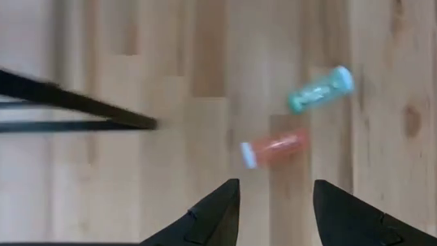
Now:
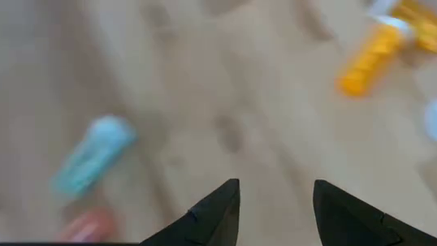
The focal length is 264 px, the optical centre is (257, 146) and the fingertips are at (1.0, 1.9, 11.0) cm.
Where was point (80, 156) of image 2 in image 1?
[312, 84]
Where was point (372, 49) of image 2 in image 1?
out of view
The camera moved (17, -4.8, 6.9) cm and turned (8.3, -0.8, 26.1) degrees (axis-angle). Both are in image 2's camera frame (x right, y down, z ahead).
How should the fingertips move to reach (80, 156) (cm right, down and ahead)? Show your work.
Match in image 1: (312, 84)
Lens distortion: small
With the camera's turn undone = (312, 84) rotated by (-8.3, 0.8, -26.1) degrees = (290, 104)
Shift in x = 290 - 80 = 210 px
Pixels from centre = 290 - 257 = 33 px
Depth = (focal length * move right - pixels from centre * move ahead) / shift = (264 * 17 - 33 * 6.9) / 210 = (4488 - 227.7) / 210 = 4260.3 / 210 = 20.3 cm
Right of the camera ~ -13.8 cm
Down from the camera ~ 0.7 cm
Offset = (right, down, depth) - fingertips = (-13.8, 0.7, 20.3) - (1.0, 1.9, 11.0) = (-14.8, -1.2, 9.3) cm
Between the fingers? no
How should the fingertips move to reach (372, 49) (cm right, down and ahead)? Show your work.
Match in image 1: out of view, so can't triangulate
Depth by eye ~ 20.7 cm
Right of the camera = (x - centre x) * depth / focal length = (372 - 257) * 20.7 / 264 = 9.0 cm
Down from the camera = (y - centre y) * depth / focal length = (49 - 146) * 20.7 / 264 = -7.6 cm
Offset = (right, down, depth) - fingertips = (9.0, -7.6, 20.7) - (1.0, 1.9, 11.0) = (8.0, -9.5, 9.7) cm
Between the fingers? no
